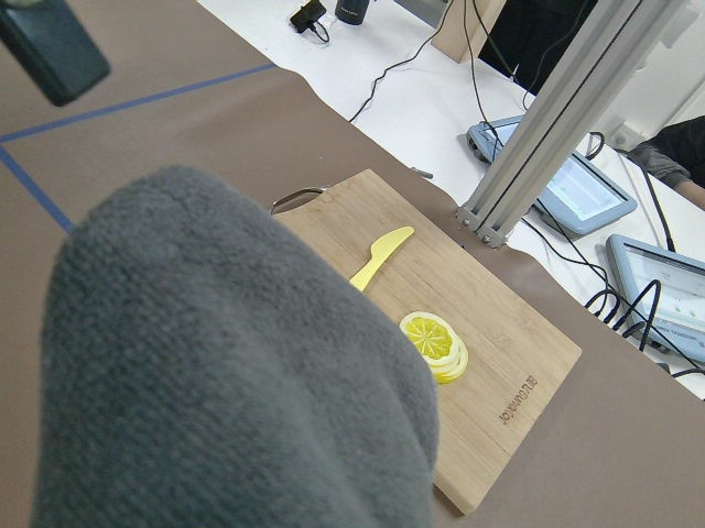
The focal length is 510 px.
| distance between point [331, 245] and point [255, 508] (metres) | 0.44 |
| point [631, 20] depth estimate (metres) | 0.44 |
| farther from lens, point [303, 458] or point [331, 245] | point [331, 245] |
